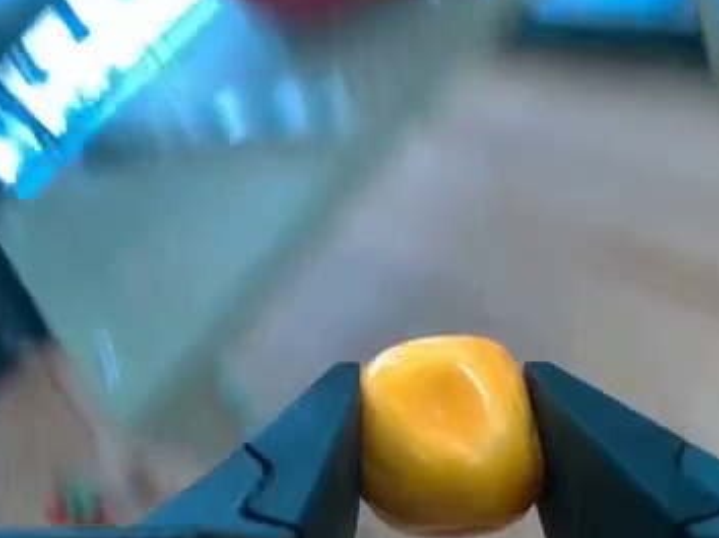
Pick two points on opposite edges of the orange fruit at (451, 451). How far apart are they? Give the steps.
Actual span ≈ 2.8 cm
Edges: (451, 335), (451, 534)
Span in the image = 534 - 335 = 199 px
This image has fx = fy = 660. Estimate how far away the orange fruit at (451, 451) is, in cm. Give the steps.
Depth = focal length × actual span / span in the image = 660 × 2.8 / 199 = 9.3 cm
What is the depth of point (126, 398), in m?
0.211
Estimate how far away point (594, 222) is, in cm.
35.4
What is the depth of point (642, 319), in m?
0.307
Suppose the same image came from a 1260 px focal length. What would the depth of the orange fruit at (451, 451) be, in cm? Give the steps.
Depth = focal length × actual span / span in the image = 1260 × 2.8 / 199 = 17.7 cm
